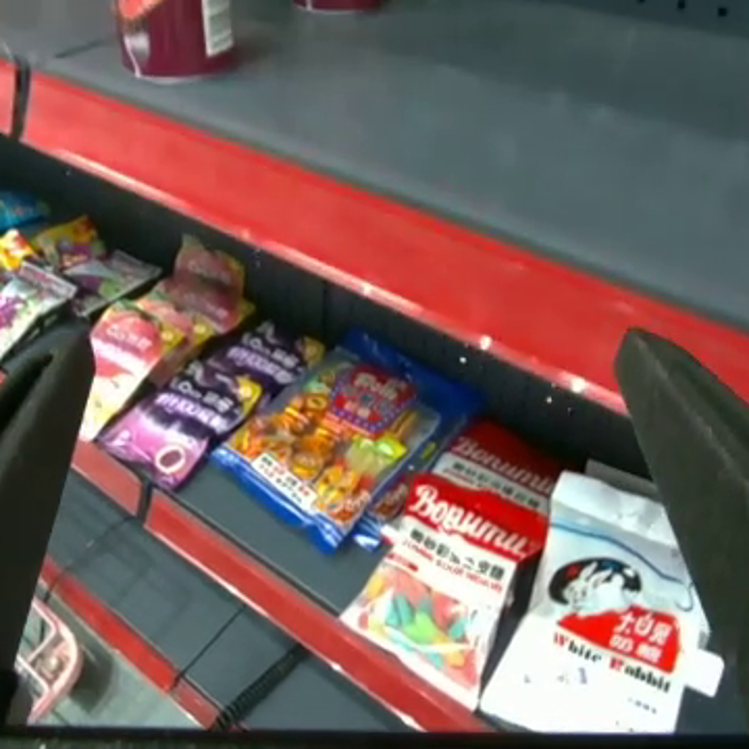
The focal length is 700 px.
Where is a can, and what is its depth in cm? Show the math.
Pixel: (179, 44)
Endpoints: (121, 40), (234, 40)
Apparent size = 234 − 121 = 113 px
Real size ≈ 5.9 cm
Depth = focal length × real size / apparent size = 700 × 5.9 / 113 = 36.5 cm
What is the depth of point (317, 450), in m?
0.687
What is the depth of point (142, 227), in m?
1.004
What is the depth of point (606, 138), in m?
0.335
